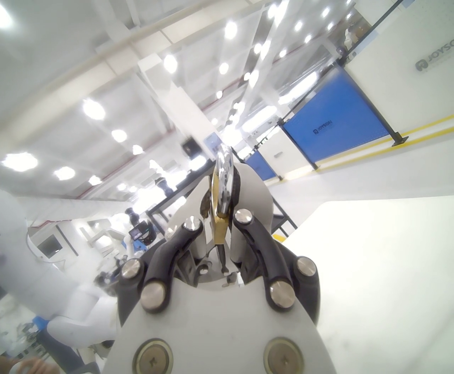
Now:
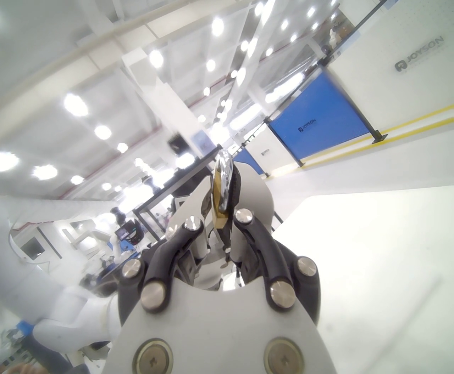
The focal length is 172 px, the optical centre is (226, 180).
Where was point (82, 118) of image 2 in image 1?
[100, 121]
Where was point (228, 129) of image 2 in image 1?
[241, 131]
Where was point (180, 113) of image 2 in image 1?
[193, 116]
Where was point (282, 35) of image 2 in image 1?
[296, 37]
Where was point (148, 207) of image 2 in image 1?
[160, 208]
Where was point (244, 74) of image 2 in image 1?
[257, 76]
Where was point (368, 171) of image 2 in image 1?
[388, 175]
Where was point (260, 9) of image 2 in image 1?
[274, 11]
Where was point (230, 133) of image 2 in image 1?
[243, 135]
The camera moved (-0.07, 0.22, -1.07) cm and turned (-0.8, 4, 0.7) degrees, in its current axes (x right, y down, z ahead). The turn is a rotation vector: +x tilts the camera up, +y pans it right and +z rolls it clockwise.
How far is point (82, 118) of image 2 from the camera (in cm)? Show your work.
In image 1: (100, 121)
Lens distortion: too large to triangulate
Estimated depth ~ 340.8 cm
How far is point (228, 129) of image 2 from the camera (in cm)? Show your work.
In image 1: (241, 131)
Lens distortion: small
Without the rotation = (241, 131) rotated by (0.8, -4, -0.7) degrees = (228, 128)
Disparity in y = 128 - 129 = -1 px, too small to triangulate
Estimated depth ~ 621.5 cm
